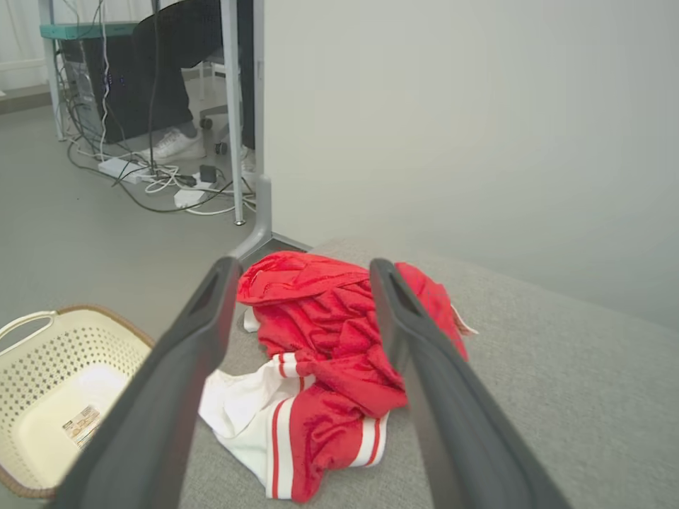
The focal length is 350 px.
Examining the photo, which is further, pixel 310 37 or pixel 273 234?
pixel 273 234

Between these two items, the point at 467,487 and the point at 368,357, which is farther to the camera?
the point at 368,357

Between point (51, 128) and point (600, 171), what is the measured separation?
2.444 metres

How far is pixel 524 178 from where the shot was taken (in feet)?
2.077

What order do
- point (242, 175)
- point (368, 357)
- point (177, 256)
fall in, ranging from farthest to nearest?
point (242, 175) > point (177, 256) > point (368, 357)

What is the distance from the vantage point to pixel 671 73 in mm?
482

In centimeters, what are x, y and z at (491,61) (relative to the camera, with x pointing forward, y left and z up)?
(57.1, -24.7, 31.6)

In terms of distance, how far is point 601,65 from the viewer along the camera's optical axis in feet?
1.682

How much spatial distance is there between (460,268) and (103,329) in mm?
613

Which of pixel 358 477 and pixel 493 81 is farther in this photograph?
pixel 493 81

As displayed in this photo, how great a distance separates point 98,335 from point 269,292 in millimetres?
503

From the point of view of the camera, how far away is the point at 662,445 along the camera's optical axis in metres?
0.256

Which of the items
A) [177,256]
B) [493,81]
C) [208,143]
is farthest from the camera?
[208,143]

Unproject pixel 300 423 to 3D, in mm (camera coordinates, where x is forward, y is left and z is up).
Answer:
(208, 24, -100)

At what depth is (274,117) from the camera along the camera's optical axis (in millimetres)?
808

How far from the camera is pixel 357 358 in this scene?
242mm

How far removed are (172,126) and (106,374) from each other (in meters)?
1.163

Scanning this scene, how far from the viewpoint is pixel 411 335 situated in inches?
3.07

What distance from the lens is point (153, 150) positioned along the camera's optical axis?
4.635 feet

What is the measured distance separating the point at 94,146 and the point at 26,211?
23.15 inches

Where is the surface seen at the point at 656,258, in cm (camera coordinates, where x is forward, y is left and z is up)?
(59.8, -52.4, -0.6)

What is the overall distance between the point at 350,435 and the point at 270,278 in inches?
6.07

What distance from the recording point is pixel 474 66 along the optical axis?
0.584 m
